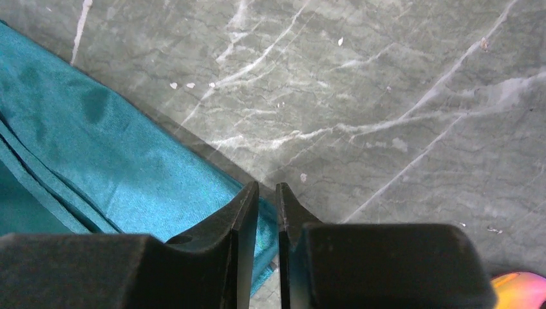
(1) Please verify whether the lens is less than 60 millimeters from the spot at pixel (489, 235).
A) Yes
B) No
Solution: B
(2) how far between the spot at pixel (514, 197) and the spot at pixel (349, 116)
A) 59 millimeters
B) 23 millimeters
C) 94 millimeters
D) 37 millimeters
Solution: C
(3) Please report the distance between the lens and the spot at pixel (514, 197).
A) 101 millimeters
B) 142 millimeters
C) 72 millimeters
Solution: B
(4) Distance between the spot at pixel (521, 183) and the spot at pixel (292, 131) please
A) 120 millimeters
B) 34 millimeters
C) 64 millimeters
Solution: A
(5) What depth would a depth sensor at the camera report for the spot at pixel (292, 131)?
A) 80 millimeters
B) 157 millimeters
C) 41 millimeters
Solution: B
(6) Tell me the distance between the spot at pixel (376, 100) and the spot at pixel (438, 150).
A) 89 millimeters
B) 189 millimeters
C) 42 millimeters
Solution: C
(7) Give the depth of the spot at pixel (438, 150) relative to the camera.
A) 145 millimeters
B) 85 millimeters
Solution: A
